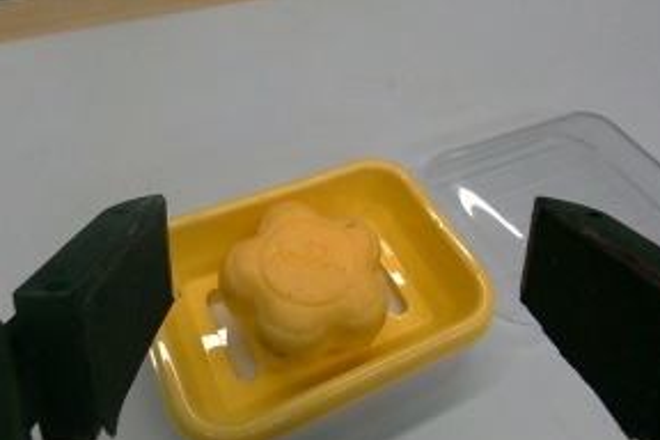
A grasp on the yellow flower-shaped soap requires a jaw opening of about 60 mm.
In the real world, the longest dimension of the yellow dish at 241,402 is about 128 mm.
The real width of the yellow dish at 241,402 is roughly 89 mm.
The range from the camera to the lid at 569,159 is 296 mm.
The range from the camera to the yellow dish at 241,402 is 189 mm.
